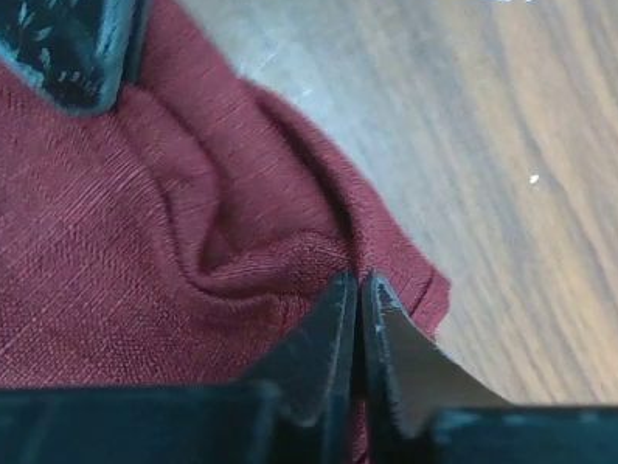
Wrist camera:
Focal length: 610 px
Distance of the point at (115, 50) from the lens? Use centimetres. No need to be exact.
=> 12 centimetres
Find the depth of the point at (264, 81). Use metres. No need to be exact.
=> 0.16 metres
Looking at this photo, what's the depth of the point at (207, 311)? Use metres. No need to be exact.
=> 0.14 metres
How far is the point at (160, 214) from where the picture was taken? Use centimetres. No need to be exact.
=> 14 centimetres
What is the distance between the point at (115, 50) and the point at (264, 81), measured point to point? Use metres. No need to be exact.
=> 0.05 metres
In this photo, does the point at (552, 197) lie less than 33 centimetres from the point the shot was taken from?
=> Yes
